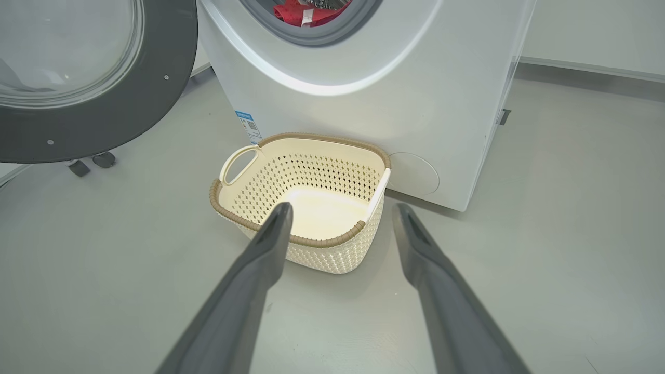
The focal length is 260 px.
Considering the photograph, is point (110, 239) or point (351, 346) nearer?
point (351, 346)

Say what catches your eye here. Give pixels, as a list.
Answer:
- clothes [288,11]
- washing machine door [93,124]

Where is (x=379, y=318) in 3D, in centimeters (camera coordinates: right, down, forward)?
(7.2, 17.0, 39.0)

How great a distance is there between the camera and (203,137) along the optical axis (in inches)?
33.96

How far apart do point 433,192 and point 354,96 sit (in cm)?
22.2

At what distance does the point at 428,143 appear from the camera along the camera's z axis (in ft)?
1.328

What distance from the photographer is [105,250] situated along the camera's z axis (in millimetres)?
569

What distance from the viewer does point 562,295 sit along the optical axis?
0.371 meters

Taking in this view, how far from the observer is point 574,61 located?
666mm

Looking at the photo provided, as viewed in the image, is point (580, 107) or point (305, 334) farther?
point (580, 107)

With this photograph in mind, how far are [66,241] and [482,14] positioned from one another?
935 millimetres

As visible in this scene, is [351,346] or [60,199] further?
[60,199]

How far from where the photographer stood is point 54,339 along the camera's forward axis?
434 mm

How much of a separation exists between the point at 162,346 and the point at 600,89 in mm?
1240

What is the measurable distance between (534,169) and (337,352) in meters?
0.554

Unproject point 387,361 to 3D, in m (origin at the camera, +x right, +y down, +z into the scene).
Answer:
(0.076, 0.212, 0.350)

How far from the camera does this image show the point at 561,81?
29.88 inches

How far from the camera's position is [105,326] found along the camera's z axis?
1.436 feet
